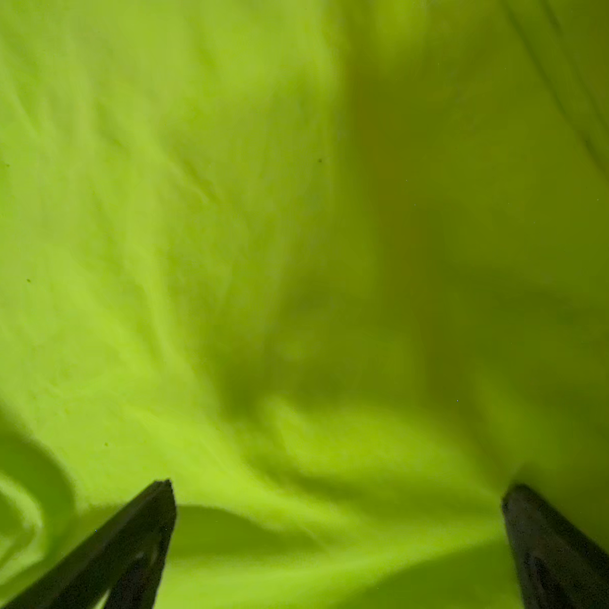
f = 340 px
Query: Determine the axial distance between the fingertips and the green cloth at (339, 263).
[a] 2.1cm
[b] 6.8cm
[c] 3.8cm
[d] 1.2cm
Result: [c] 3.8cm
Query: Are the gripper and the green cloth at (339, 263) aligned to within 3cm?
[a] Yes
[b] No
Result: [b] No
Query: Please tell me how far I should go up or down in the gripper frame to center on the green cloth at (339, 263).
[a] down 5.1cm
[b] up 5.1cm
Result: [b] up 5.1cm
